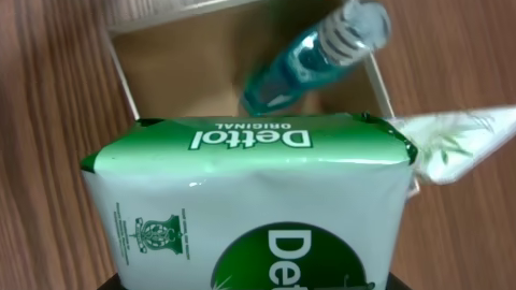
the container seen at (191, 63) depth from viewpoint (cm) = 33
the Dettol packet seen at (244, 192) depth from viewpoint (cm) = 6
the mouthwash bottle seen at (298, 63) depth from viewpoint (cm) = 22
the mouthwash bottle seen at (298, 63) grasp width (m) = 0.04
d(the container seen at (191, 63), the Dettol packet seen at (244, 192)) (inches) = 12
